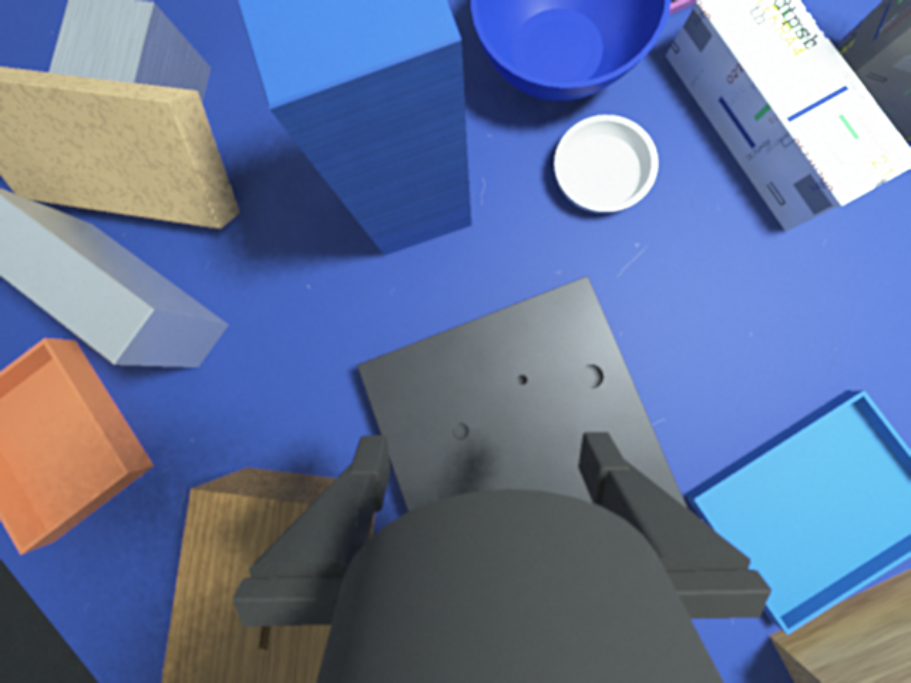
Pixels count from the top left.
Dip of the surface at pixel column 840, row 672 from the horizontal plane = 90 degrees
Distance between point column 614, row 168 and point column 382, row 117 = 17.7 cm
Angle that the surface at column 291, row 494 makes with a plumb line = 1 degree
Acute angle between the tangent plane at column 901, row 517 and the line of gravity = 90 degrees
